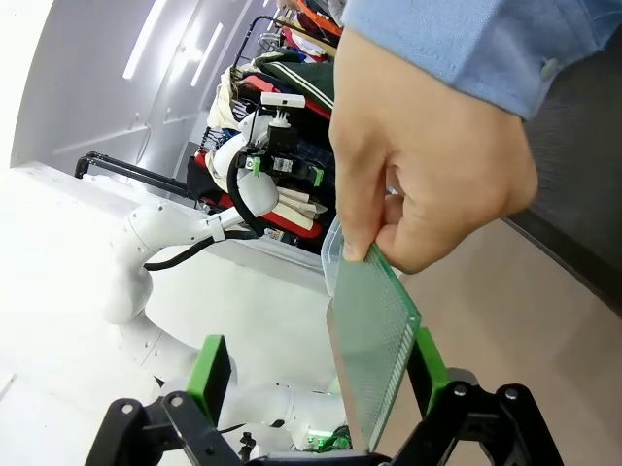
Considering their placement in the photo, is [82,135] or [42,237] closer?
[42,237]

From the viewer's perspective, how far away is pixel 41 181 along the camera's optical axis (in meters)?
1.575

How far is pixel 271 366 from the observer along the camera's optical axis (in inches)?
83.79

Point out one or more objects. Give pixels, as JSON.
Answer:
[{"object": "green PCB", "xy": [374, 331]}]

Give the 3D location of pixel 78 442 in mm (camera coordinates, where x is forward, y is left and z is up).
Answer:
(2127, 1966, -1708)

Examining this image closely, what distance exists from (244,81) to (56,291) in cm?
171.8

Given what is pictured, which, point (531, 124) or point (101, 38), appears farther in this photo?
point (101, 38)

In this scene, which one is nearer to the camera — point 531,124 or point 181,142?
point 531,124

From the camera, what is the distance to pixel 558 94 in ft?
1.144

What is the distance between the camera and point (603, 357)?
0.211 metres

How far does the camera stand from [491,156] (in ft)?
0.366

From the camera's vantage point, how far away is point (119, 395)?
7.210ft

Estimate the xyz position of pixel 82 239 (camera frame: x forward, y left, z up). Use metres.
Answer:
(1.687, 1.292, 0.001)

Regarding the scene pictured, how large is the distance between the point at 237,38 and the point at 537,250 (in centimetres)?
626.1

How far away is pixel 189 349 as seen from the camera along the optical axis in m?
0.791

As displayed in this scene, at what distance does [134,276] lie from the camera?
27.24 inches

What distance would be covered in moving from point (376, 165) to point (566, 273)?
271mm

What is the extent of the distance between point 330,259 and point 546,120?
47.8cm
